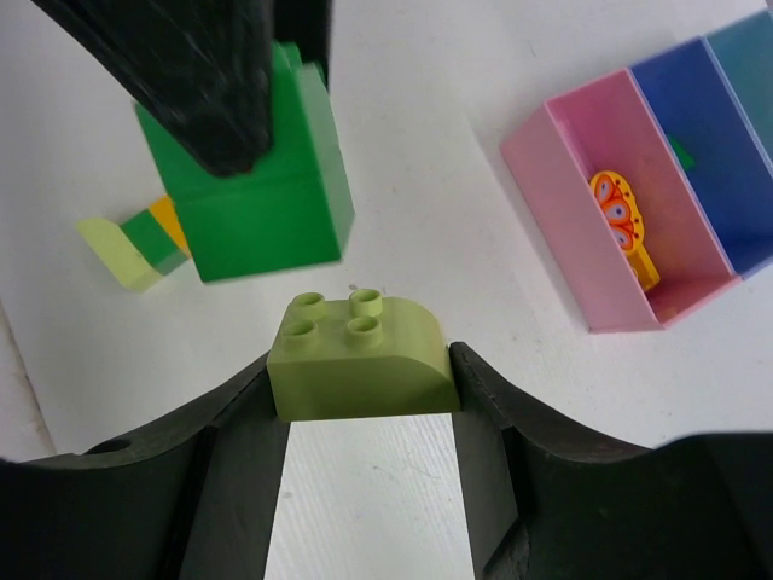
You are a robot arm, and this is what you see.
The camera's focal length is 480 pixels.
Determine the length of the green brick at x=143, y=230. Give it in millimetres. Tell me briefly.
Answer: 39 millimeters, roughly.
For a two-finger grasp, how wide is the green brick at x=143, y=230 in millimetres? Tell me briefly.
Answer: Roughly 18 millimeters.
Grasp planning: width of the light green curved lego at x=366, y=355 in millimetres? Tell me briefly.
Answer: Just about 48 millimeters.
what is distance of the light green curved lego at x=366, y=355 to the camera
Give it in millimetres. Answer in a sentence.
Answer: I'd estimate 116 millimeters.
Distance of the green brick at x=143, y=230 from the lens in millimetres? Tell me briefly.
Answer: Approximately 283 millimeters.
